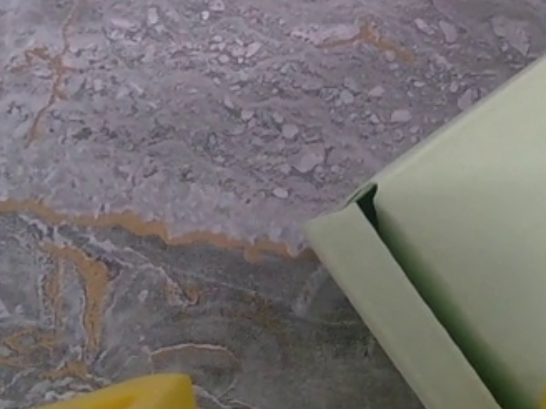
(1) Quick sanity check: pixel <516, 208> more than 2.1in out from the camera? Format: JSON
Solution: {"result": true}
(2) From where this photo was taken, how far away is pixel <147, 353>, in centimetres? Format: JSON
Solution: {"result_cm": 13.0}
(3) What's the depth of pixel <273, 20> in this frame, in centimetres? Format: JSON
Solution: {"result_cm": 14.3}
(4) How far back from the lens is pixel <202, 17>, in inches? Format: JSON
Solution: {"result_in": 5.6}
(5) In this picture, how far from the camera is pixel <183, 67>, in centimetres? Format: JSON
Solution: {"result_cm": 14.0}
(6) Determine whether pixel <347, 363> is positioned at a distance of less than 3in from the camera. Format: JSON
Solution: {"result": false}
